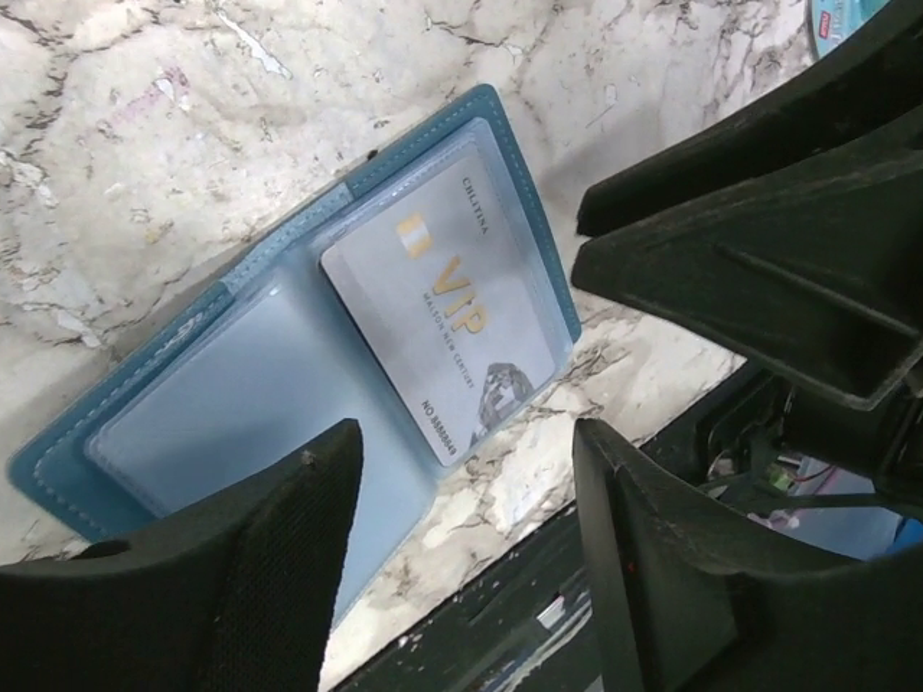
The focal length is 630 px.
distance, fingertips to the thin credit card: 5 centimetres
